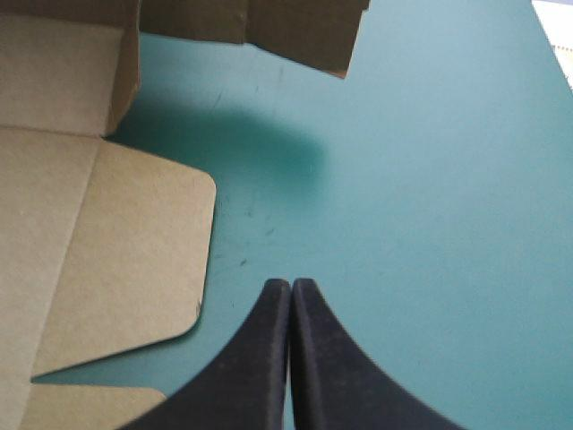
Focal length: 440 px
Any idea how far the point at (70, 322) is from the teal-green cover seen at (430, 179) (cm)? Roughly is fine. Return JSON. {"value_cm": 28}
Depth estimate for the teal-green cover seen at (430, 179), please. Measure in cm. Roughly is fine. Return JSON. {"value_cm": 37}
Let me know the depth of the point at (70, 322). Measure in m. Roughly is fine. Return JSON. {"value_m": 0.26}
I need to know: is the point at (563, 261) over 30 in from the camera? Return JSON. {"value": false}
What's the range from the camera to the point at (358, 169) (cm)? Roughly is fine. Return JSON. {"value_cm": 36}
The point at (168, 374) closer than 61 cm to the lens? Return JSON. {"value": true}
